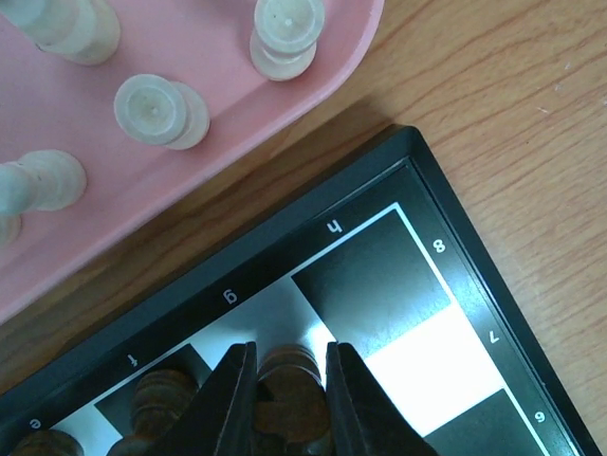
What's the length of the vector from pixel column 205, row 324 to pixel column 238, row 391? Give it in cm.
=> The distance is about 4.0 centimetres.
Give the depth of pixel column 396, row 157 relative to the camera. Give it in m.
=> The depth is 0.102 metres.
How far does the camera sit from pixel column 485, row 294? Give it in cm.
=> Maybe 11.3 centimetres.
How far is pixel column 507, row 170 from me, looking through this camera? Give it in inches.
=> The camera is 4.8 inches from pixel column 507, row 170.
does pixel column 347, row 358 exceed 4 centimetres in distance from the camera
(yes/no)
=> yes
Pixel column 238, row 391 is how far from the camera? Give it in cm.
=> Around 6.9 centimetres.
